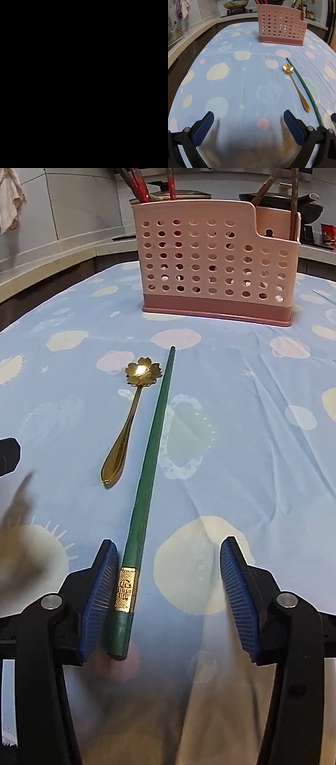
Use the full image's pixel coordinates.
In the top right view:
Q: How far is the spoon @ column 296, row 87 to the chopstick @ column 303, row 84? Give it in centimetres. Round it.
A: 2 centimetres
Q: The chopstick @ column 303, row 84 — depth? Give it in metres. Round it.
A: 0.16 metres
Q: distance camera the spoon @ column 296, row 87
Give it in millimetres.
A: 161 millimetres
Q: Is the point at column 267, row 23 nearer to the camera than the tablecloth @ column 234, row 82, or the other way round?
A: The tablecloth @ column 234, row 82
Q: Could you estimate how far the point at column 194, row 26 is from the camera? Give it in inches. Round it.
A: 24 inches
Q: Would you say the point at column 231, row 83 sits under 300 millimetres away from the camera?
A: Yep
